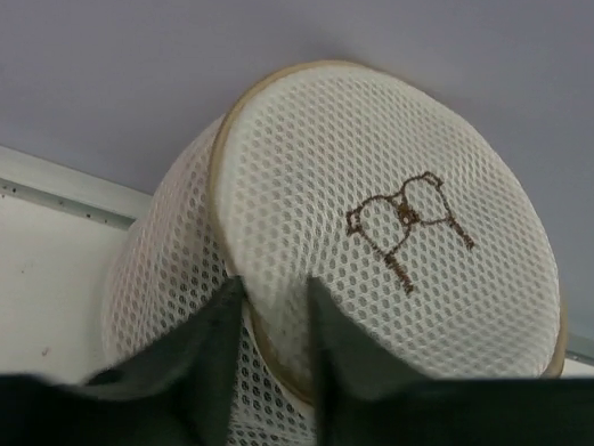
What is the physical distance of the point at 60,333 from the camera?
0.215 m

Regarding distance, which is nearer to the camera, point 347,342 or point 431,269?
point 347,342

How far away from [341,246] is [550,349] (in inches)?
3.80

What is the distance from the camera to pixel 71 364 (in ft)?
0.692

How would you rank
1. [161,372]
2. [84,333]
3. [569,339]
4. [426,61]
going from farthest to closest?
1. [569,339]
2. [84,333]
3. [426,61]
4. [161,372]

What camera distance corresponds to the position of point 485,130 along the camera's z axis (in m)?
0.231

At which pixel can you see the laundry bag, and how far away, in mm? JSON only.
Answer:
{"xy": [390, 232], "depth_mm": 175}

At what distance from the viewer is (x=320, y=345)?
0.093 metres

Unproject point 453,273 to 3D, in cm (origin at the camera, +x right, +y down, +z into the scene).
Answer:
(6.3, 2.0, 17.9)

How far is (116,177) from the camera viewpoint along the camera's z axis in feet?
0.900

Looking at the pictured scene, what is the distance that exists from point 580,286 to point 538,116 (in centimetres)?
20.8

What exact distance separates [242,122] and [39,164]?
15.9cm

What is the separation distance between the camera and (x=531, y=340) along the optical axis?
176mm

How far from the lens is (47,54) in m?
0.207

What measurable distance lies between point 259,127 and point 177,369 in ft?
0.373

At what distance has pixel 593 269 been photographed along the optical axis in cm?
34.1

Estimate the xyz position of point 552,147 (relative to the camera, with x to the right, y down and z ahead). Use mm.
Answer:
(140, -41, 239)

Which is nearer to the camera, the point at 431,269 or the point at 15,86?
the point at 431,269
